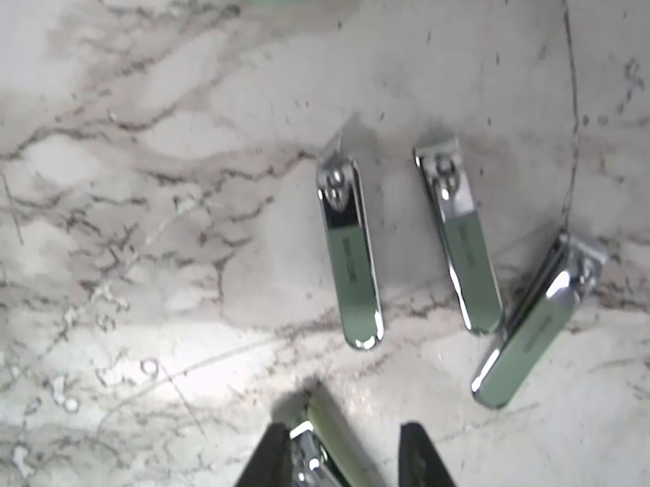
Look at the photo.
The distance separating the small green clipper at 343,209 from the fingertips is 5.6 centimetres.
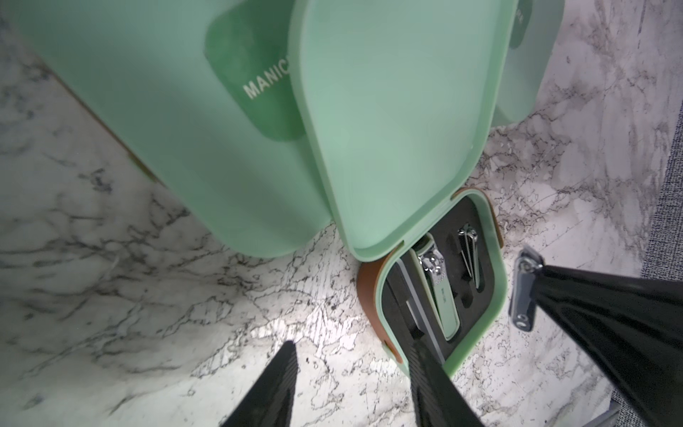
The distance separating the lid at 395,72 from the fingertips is 9.8 centimetres.
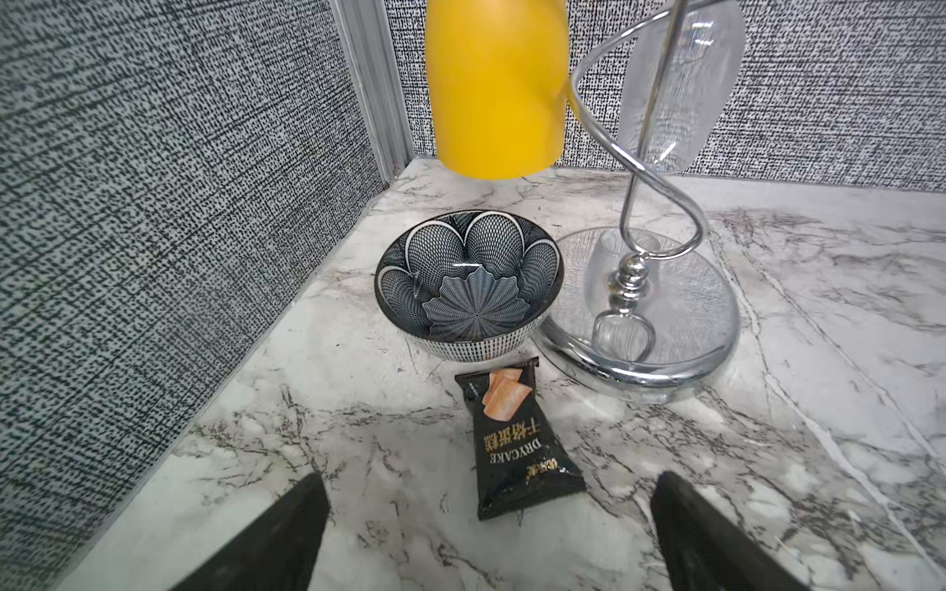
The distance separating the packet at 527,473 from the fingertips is 7.4 centimetres.
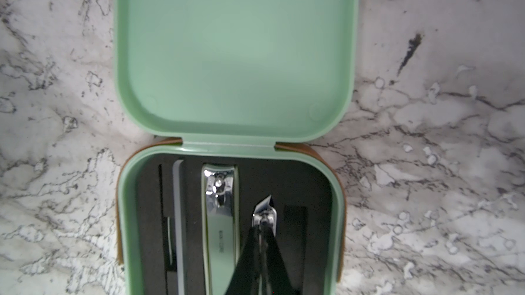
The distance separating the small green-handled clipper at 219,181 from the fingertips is 3.4 centimetres.
